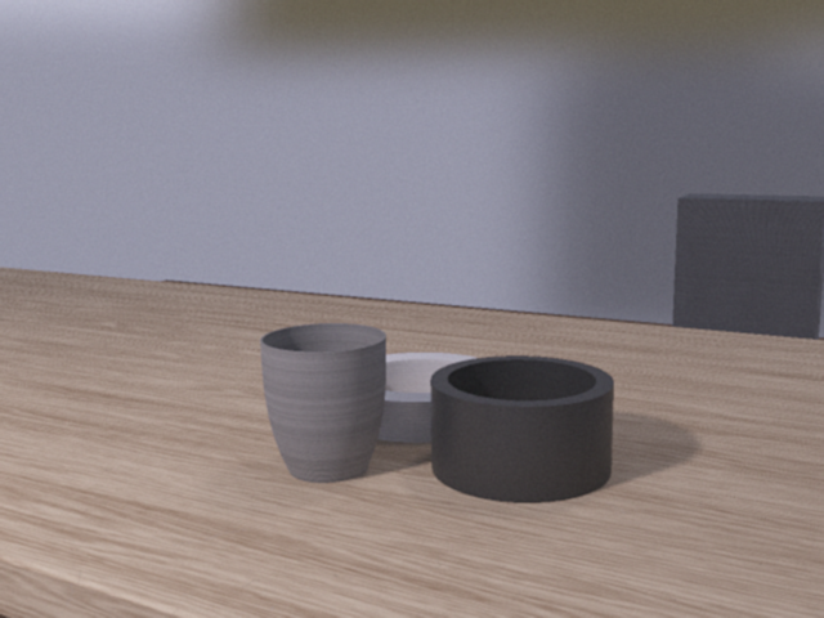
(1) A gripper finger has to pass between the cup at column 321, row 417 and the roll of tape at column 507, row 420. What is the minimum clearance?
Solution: 2.3 cm
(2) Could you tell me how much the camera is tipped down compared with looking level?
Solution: 12 degrees
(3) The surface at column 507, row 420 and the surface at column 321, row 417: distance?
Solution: 9.1 cm
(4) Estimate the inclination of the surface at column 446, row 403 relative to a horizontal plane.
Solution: 90 degrees
